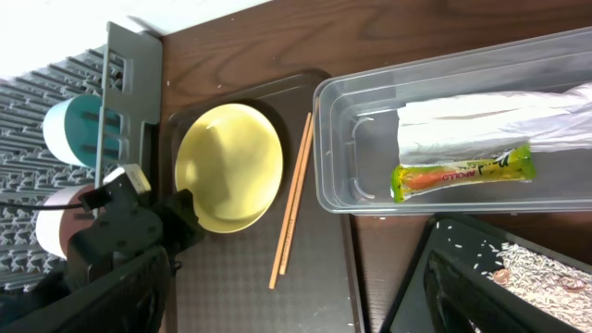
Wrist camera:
Would the plate at <228, 165> remain out ahead of the end effector after it moves 54 cm forward? Return JSON.
Answer:
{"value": false}
Where's the plate at <228, 165> relative to the claw, left or right? Return JSON.
Answer:
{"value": "left"}
